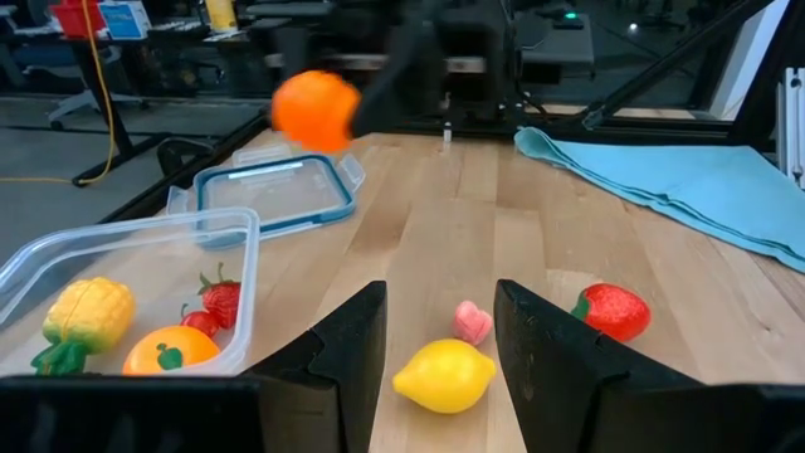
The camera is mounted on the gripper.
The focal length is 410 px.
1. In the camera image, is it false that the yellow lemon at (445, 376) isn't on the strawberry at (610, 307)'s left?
yes
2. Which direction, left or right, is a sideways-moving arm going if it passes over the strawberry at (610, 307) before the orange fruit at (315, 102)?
left
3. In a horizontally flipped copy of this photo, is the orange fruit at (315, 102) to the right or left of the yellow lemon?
right
